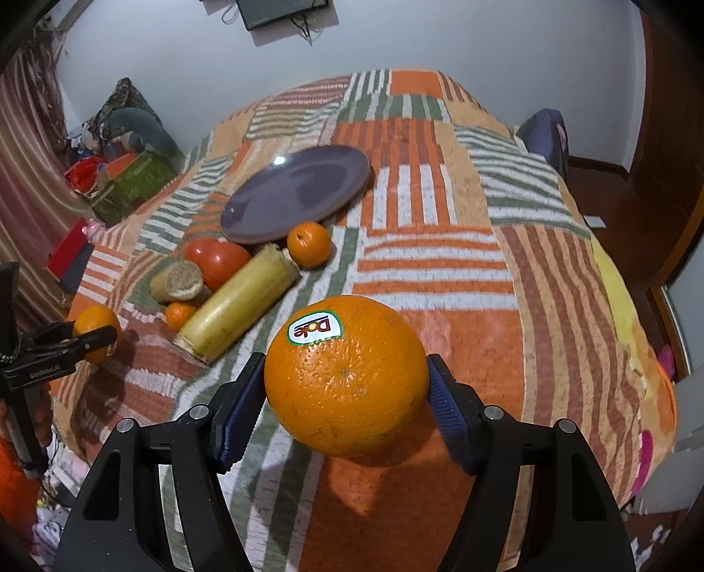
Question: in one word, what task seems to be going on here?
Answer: grasping

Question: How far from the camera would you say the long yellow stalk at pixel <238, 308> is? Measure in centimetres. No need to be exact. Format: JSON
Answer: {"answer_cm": 19}

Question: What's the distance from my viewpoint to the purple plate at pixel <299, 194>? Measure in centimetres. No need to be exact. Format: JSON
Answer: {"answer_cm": 31}

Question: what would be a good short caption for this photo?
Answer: gripper holding an orange over a patchwork bedspread

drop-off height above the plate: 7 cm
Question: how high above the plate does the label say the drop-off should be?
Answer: the label says it should be 7 cm above the plate.

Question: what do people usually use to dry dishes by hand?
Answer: a dish towel

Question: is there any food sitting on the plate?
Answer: no, the plate is empty.

